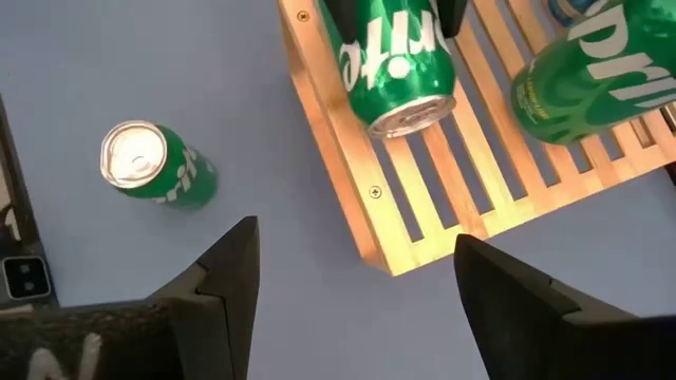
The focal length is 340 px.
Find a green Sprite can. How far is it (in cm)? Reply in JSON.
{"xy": [153, 168], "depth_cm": 26.1}
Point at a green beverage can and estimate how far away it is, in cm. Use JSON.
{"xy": [597, 79], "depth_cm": 17.0}
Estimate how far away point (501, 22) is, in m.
0.245
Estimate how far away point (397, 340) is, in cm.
35.8
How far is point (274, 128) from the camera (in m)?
0.396
